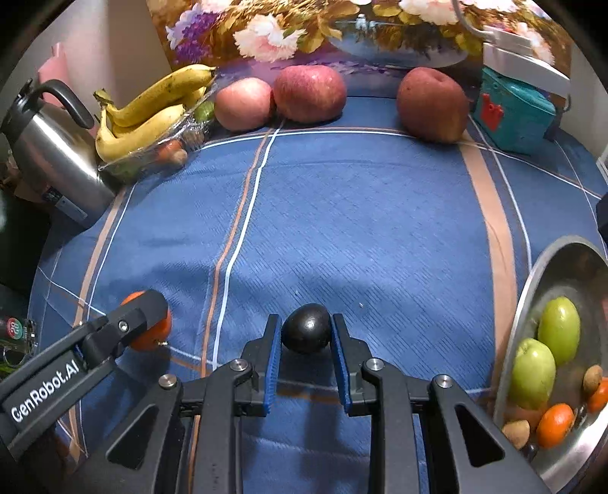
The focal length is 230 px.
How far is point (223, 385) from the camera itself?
6.7cm

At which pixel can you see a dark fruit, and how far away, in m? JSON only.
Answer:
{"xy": [306, 328], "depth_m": 0.104}

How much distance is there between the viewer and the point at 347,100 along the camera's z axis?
227 mm

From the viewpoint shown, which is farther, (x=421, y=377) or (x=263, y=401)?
(x=421, y=377)

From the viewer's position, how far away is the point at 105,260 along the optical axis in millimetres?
206

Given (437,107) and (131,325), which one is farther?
(437,107)

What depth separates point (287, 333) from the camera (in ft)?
0.36

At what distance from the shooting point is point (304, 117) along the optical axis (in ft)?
0.66

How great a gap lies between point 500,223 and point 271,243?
0.18 meters

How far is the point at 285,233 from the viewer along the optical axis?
16.7 cm

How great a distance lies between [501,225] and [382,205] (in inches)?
3.99

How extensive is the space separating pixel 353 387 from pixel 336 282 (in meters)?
0.08

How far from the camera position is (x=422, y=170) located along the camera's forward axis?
16.4 cm

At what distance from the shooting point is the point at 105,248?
21.4 centimetres

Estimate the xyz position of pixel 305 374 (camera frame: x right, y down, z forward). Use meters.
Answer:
(0.001, 0.068, 0.128)

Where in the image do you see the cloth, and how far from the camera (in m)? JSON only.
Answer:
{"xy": [380, 227], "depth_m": 0.152}

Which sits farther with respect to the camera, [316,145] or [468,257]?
[316,145]

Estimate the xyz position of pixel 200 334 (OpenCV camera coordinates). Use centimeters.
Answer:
(-7.3, 5.2, 15.0)

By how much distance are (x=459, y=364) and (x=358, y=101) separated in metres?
0.28
